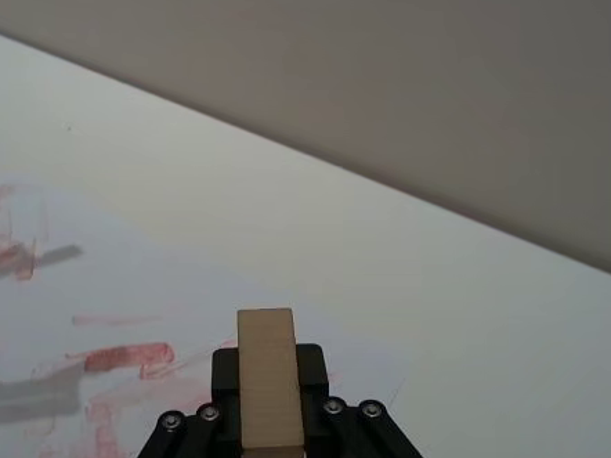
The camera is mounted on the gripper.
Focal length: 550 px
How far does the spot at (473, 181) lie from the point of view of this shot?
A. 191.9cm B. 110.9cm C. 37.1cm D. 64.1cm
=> C
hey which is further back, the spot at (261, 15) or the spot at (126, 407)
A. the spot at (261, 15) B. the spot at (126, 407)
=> A
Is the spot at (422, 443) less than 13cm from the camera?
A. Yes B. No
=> B
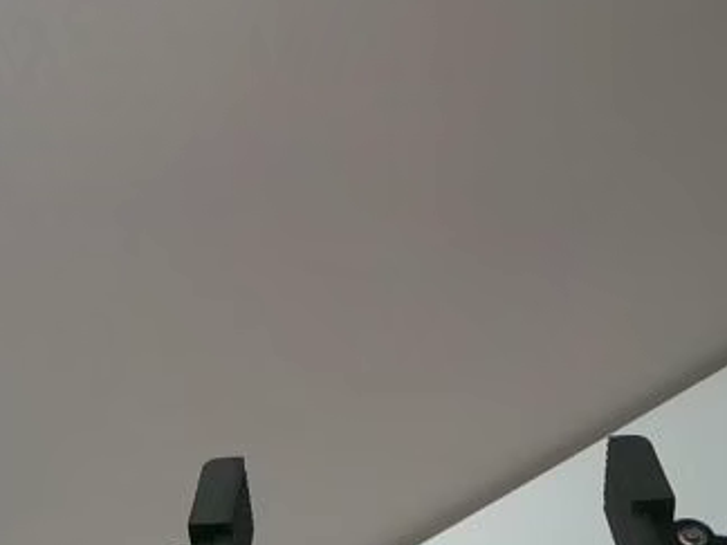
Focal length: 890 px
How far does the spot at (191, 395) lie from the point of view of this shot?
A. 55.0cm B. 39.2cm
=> B
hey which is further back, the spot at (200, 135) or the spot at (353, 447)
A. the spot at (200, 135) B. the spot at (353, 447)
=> B
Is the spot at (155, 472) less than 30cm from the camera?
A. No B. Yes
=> A
